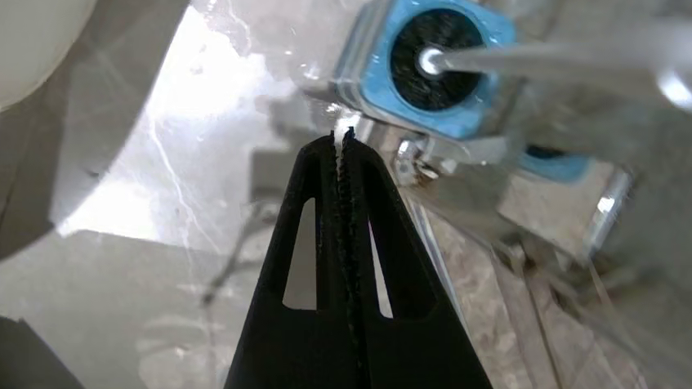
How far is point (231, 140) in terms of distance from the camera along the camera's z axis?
1.854 feet

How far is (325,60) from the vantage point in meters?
0.569

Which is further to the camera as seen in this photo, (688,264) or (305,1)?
(688,264)

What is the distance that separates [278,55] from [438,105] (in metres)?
0.212

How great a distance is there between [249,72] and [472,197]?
0.274 metres

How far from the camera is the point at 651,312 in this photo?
709mm

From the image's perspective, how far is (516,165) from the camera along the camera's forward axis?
14.62 inches

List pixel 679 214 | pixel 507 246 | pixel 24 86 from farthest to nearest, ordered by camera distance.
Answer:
pixel 679 214 → pixel 24 86 → pixel 507 246

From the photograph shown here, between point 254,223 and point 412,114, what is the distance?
251 millimetres

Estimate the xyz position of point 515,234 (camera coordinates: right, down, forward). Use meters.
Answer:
(0.107, 0.025, 0.357)

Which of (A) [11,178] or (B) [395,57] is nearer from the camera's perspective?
(B) [395,57]

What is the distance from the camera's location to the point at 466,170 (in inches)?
17.49

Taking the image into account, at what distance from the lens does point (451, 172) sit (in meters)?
0.469

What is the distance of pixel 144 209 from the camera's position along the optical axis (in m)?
0.561

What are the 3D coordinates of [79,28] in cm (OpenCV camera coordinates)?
(-27.1, -16.9, 50.5)

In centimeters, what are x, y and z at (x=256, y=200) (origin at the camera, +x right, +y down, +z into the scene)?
(-10.1, 0.7, 58.6)

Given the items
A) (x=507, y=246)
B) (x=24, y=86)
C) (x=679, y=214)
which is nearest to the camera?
(x=507, y=246)

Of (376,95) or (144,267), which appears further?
(144,267)

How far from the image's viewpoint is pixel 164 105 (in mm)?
542

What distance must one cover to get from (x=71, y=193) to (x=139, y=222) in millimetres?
79

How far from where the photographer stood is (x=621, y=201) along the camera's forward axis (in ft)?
0.930

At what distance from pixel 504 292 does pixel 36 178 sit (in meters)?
0.532

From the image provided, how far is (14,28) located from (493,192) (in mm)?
415
